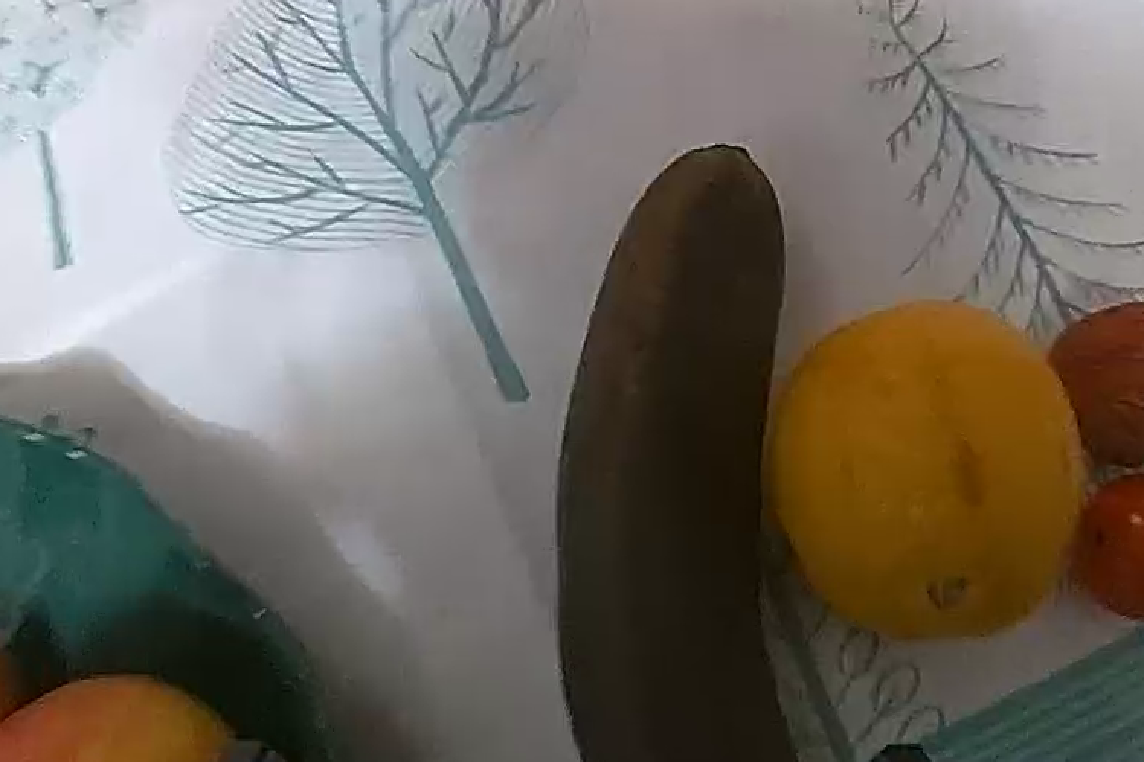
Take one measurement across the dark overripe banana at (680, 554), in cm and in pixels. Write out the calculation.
Physical size: about 3.4 cm
Edges: (558, 564), (767, 547)
Size in pixels = sqrt((767 - 558)^2 + (564 - 547)^2) = 210 px
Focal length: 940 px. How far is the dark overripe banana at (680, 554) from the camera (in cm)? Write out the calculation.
Depth = focal length * physical size / size in pixels = 940 * 3.4 / 210 = 15.2 cm
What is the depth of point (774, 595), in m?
0.169
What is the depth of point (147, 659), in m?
0.164
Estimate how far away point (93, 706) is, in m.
0.130
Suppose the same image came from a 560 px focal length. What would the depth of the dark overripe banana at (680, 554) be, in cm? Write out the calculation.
Depth = focal length * physical size / size in pixels = 560 * 3.4 / 210 = 9.1 cm
